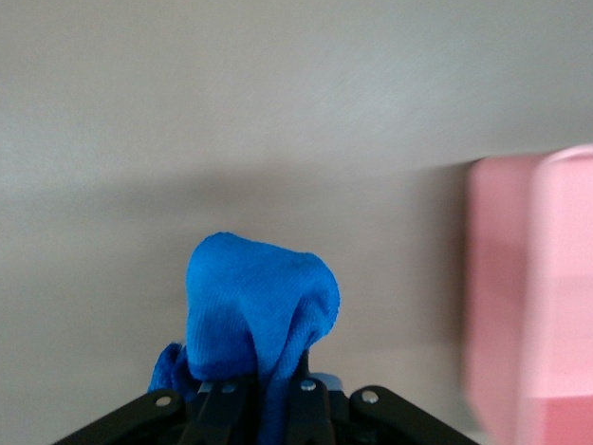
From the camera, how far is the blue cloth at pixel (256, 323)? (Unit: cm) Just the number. 14.7
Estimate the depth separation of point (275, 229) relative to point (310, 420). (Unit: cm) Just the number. 18.6
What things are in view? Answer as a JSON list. ["blue cloth", "pink container", "black gripper"]
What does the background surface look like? It is a plain, smooth grey surface with soft shadows on it.
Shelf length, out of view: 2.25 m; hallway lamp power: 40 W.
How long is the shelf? The shelf is 2.25 m long.
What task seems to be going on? A gripper is holding a bunched-up blue cloth, perhaps to move it to the pink container.
